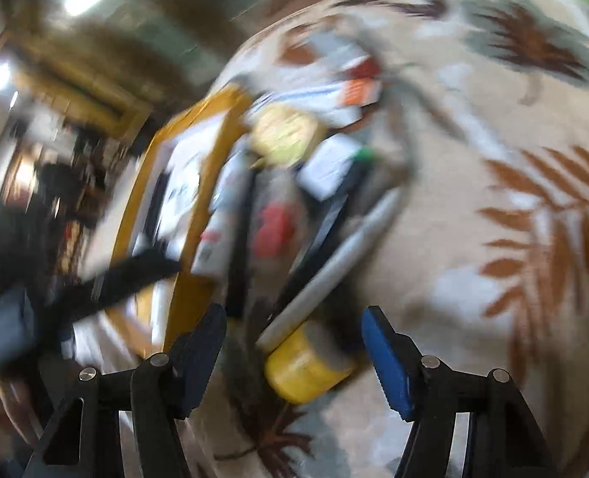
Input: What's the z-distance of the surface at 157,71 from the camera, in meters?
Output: 1.512 m
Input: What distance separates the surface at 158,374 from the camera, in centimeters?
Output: 6.2 cm
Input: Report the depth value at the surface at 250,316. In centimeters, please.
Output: 20.2 cm
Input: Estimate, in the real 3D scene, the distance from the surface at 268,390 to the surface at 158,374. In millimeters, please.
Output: 133 mm
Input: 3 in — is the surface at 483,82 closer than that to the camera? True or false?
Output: False
